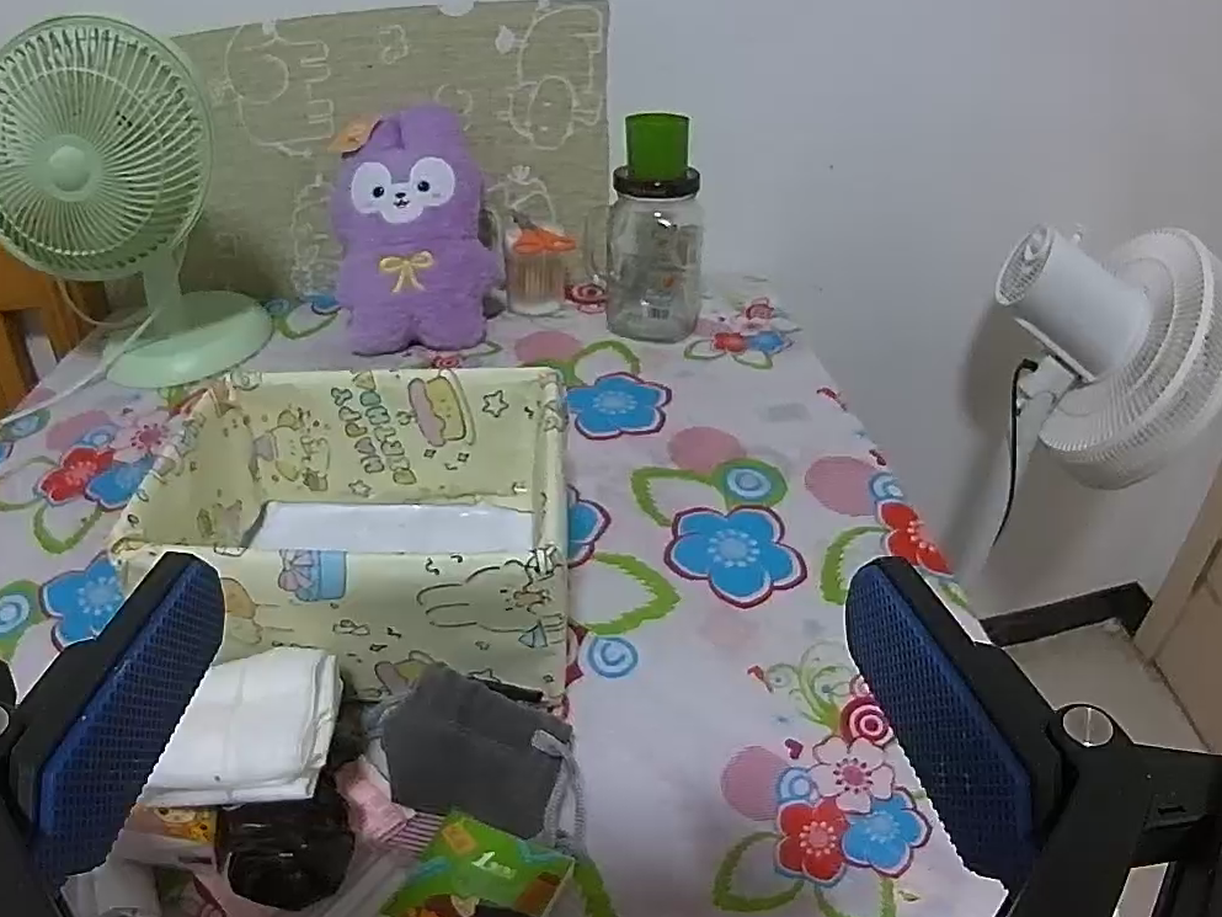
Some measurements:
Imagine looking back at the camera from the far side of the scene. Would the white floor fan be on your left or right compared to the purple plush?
left
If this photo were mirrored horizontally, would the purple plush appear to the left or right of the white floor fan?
right
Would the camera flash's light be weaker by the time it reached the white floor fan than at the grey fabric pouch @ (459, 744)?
yes
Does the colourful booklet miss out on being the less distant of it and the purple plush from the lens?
no
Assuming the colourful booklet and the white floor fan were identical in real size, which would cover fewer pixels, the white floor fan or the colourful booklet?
the white floor fan
